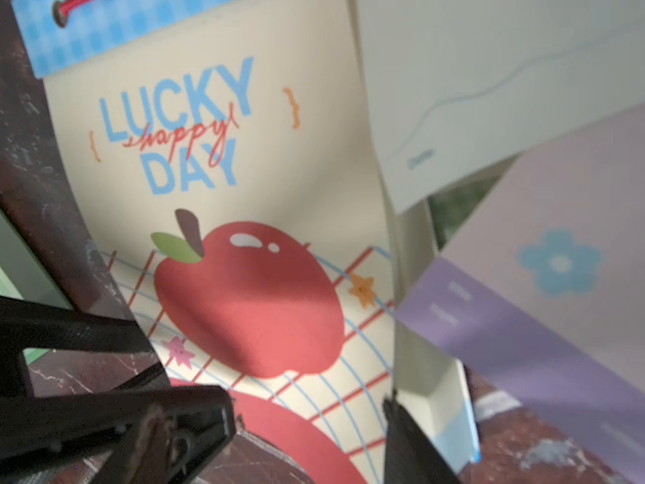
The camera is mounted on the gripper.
The TCP must translate sideways to align with the thin apple-printed cover page at (212, 125), by 0.015 m left.
Looking down the gripper's axis, the fingertips are behind the thin apple-printed cover page at (212, 125) by 0.038 m.
Per the wrist feed, pointing the jaws at the thin apple-printed cover page at (212, 125) needs a move up.
